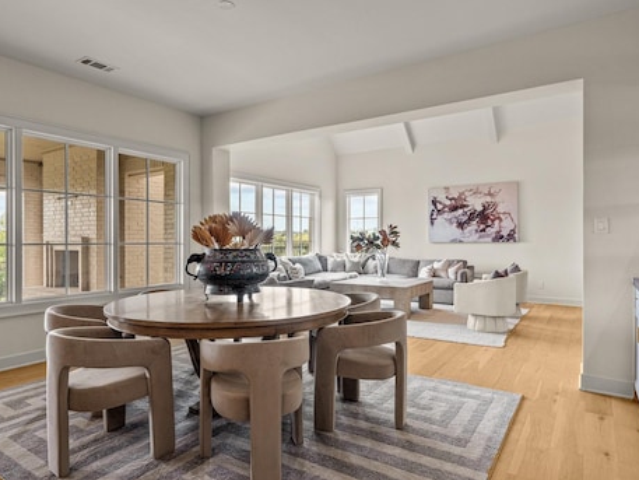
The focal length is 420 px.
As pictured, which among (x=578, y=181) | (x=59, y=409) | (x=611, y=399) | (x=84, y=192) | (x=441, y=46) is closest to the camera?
(x=59, y=409)

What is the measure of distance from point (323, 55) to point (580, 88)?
1.96 m

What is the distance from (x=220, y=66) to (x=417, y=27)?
172cm

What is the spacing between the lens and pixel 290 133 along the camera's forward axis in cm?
444

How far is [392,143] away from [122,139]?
5293 mm

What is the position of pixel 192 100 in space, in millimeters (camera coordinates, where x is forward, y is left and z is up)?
(4596, 1406, 1540)

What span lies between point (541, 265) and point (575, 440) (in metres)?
5.15

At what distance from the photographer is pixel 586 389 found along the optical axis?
2.96 m

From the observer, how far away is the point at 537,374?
331 cm

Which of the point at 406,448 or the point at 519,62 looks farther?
the point at 519,62

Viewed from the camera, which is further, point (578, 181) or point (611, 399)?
point (578, 181)

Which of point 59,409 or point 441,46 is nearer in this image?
point 59,409

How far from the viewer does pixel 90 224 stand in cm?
414

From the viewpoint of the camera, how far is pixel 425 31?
10.1ft

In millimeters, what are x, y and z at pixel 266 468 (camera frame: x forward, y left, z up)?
(1732, 222, -946)

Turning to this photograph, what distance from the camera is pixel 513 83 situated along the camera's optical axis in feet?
10.6

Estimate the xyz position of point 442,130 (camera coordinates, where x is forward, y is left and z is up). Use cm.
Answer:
(757, -220, 196)

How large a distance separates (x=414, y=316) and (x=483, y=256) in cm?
245

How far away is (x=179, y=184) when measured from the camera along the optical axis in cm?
501

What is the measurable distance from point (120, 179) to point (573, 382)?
450cm

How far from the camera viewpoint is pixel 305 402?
8.85 feet

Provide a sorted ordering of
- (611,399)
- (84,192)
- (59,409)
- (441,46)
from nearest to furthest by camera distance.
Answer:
(59,409) → (611,399) → (441,46) → (84,192)

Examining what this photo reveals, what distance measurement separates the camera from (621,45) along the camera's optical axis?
2878 millimetres
